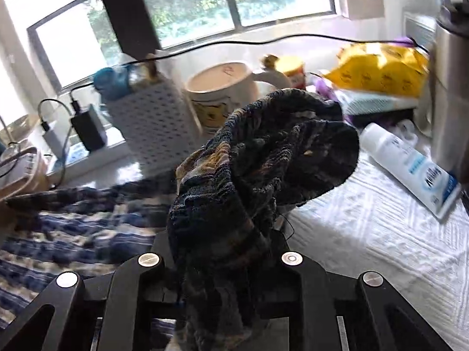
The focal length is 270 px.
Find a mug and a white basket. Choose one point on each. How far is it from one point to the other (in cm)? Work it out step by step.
Mug: pixel (227, 86), depth ≈ 32.6 cm
White basket: pixel (157, 123), depth ≈ 32.2 cm
Gap in the image plane ≈ 9.8 cm
Depth gap = 32.6 - 32.2 = 0.4 cm
Straight-line distance = √(gap in the image plane² + depth gap²) = √(9.8² + 0.4²) = 9.8 cm
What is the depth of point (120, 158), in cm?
40.8
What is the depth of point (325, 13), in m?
1.75
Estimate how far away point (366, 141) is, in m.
0.24
